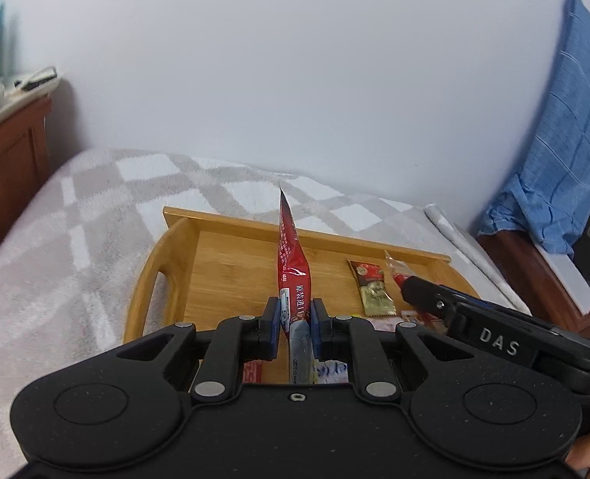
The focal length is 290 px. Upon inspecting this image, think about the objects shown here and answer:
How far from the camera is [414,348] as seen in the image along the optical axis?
7.7cm

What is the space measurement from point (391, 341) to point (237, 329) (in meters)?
0.05

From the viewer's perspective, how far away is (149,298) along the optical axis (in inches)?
7.71

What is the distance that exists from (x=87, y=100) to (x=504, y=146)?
856 mm

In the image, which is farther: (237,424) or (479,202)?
(479,202)

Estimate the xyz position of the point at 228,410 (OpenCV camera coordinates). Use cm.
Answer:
(-1.4, 3.7, 5.4)

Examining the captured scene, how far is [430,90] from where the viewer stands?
43.6 cm

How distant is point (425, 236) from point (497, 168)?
313mm

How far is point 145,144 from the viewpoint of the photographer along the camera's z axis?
1.481 ft

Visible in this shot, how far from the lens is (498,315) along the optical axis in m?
0.11

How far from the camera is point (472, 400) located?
1.93 inches

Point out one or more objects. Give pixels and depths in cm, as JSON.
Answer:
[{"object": "wooden tray", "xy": [237, 226], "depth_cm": 30.2}, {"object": "grey checked blanket", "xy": [84, 230], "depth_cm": 26.3}, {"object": "long red snack packet", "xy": [293, 257], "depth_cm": 17.1}]

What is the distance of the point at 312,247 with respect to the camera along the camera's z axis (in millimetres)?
329

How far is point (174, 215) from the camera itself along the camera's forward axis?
0.921 ft

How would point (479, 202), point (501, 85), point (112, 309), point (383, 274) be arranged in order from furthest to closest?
point (479, 202), point (501, 85), point (383, 274), point (112, 309)

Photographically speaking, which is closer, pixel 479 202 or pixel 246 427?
pixel 246 427

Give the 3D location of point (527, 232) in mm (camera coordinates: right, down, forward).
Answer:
(591, -14, 570)

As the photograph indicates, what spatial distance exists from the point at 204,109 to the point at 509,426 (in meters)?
0.50
